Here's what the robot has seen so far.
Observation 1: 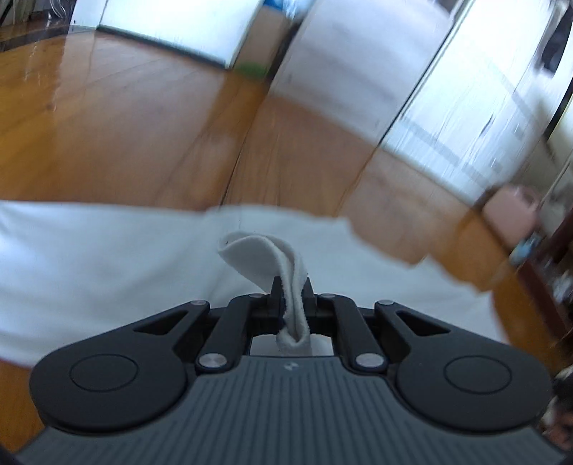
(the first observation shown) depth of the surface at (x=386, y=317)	8 cm
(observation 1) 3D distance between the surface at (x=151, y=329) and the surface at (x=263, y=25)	98 cm
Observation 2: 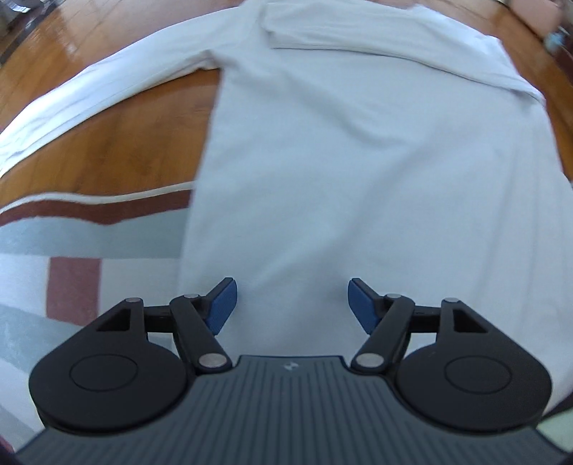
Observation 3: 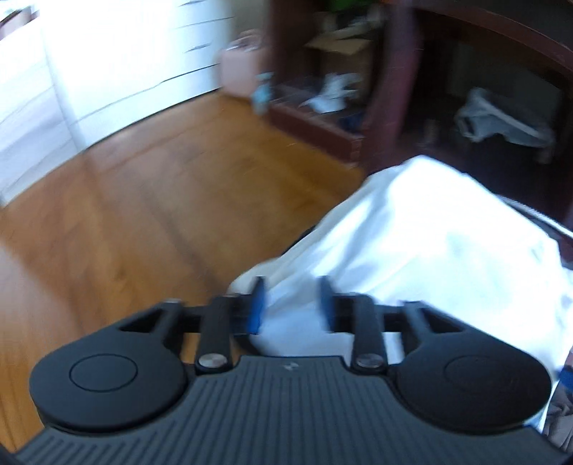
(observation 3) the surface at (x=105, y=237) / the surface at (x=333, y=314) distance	67 cm
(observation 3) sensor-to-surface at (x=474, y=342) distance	6 cm
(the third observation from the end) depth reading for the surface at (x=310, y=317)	10 cm
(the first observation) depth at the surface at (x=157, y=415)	4 cm
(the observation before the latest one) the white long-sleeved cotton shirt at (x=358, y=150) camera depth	19 cm
